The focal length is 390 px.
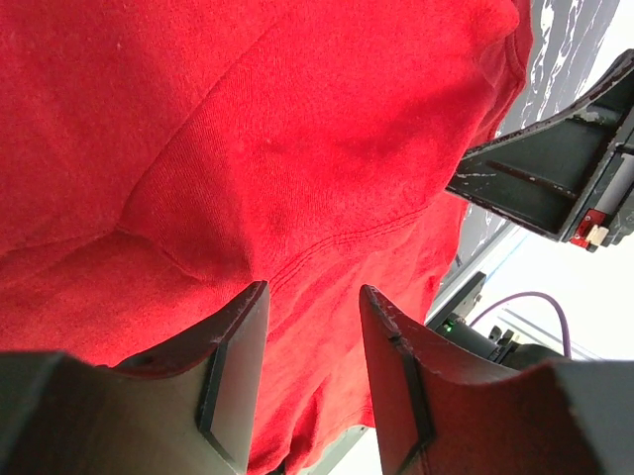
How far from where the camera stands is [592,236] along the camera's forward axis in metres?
0.186

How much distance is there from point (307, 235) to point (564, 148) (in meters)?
0.137

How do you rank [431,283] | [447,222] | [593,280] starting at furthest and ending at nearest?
[593,280]
[431,283]
[447,222]

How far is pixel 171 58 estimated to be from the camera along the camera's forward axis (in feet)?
0.320

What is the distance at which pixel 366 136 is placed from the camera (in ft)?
0.549

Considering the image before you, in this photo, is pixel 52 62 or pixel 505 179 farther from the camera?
pixel 505 179

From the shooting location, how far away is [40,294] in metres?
0.105

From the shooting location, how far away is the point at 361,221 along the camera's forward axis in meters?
0.182

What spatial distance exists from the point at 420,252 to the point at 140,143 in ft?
0.777

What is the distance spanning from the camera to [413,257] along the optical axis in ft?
0.960

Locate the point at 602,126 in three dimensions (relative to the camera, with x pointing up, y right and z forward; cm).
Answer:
(5.5, 13.5, 18.2)

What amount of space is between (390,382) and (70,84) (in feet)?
0.331

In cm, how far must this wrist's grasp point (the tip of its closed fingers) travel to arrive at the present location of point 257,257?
2.9

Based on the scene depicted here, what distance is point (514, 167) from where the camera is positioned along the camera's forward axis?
207mm

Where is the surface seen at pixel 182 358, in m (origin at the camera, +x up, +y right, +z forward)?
(-0.023, -0.026, 0.075)

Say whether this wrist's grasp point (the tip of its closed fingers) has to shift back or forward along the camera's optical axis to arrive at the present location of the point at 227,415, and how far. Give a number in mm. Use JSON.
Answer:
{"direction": "back", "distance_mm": 61}

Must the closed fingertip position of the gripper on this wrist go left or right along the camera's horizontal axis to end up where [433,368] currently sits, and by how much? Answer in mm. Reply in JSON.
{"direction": "right", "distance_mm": 23}

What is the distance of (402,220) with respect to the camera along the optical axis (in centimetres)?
19.4

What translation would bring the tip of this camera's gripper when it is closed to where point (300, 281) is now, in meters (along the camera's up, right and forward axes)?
(-0.001, -0.007, 0.041)

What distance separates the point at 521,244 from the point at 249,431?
563mm

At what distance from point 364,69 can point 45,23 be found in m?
0.106

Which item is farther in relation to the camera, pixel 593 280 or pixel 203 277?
pixel 593 280

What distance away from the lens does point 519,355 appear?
0.390 m

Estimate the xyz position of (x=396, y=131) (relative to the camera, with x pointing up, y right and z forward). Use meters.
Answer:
(0.050, 0.036, 0.175)

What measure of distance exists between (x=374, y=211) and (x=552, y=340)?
0.658 m

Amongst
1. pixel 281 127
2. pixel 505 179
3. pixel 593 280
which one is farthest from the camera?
pixel 593 280

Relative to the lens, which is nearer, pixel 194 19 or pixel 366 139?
pixel 194 19
